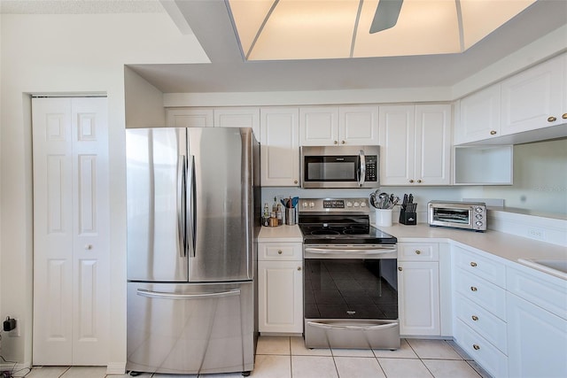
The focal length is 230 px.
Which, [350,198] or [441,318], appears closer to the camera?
[441,318]

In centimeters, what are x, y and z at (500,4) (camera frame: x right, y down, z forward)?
(127, -107, 133)

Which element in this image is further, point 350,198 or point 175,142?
point 350,198

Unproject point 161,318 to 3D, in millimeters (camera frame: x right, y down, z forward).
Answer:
(-888, 943, 1666)

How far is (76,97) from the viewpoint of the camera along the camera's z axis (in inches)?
70.6

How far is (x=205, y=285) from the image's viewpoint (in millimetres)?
1655

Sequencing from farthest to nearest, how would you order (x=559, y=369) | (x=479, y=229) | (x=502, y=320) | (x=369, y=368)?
(x=479, y=229), (x=369, y=368), (x=502, y=320), (x=559, y=369)

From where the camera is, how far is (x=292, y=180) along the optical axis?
2.39m

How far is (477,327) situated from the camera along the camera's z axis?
1.65 metres

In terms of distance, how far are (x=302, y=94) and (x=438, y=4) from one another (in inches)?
46.4

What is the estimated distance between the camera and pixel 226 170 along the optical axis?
165 centimetres

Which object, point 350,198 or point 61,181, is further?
point 350,198

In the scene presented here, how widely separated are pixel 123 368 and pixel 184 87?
2.40 metres

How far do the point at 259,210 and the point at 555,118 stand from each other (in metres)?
2.22

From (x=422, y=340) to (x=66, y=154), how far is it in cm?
332

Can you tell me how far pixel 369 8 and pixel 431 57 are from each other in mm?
577

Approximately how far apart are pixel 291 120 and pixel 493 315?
7.19 ft

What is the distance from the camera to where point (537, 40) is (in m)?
1.48

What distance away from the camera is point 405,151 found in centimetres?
234

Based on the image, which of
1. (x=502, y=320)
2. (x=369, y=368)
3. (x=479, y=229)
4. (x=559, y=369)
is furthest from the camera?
(x=479, y=229)

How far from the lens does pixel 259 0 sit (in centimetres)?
144

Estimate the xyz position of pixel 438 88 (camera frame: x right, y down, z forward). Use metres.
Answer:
(1.53, -0.99, 2.25)

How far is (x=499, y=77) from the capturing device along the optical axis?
1771 millimetres
